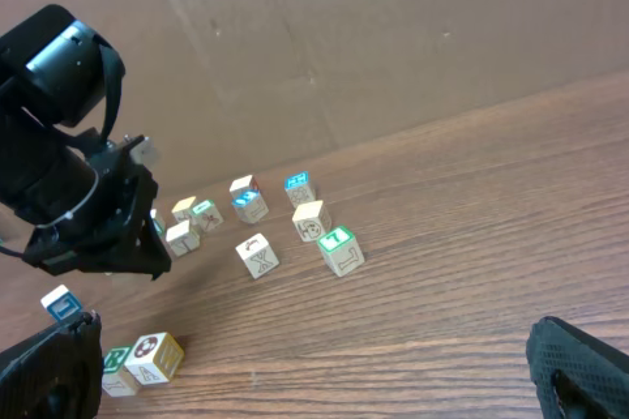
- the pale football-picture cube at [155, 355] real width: 42mm
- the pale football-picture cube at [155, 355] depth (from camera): 350mm
